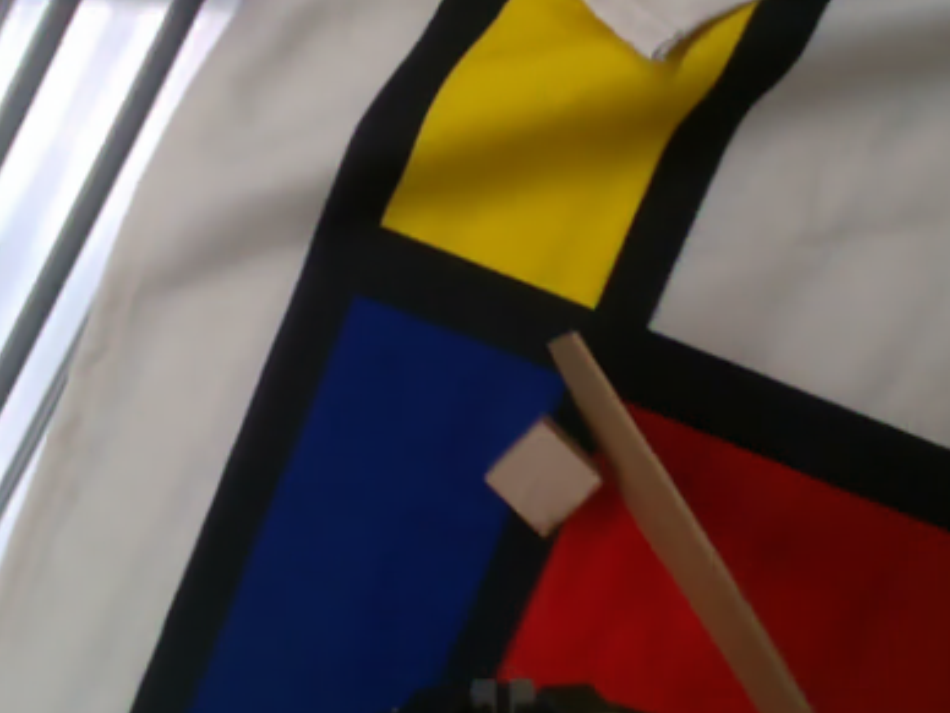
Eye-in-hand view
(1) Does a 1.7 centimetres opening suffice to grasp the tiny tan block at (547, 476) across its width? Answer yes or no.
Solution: no
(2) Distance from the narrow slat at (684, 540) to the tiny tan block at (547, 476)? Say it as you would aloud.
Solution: six centimetres
